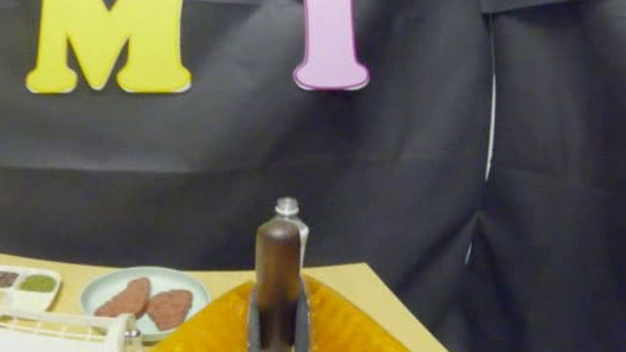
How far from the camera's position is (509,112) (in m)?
0.802

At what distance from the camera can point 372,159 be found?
2.700ft

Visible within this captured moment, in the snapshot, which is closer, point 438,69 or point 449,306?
point 438,69

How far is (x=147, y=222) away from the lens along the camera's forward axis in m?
0.713

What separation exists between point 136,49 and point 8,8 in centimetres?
31.8

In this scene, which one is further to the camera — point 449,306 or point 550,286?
point 449,306

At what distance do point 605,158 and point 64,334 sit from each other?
36.62 inches

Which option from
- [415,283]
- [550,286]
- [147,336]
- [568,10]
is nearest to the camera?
[147,336]

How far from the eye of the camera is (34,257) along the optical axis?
651 millimetres

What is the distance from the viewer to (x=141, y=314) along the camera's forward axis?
0.482m

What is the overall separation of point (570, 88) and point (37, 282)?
1.073 meters

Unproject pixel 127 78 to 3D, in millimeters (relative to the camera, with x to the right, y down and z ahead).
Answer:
(-353, -205, 642)

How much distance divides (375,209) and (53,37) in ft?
2.619

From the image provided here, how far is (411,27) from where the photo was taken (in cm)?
79.4

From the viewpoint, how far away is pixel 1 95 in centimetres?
55.5

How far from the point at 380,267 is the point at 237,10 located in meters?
0.722

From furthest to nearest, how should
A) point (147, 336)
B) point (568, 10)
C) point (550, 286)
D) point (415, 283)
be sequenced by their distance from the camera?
point (415, 283)
point (550, 286)
point (568, 10)
point (147, 336)

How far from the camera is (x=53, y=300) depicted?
1.554ft

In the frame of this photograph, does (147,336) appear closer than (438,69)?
Yes

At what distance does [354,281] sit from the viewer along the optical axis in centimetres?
67.2

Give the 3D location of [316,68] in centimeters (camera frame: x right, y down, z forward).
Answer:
(0.9, -24.8, 74.4)

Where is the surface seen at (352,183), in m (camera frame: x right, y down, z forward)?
(0.084, 0.019, 0.821)

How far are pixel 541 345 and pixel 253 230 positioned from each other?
2.396 feet
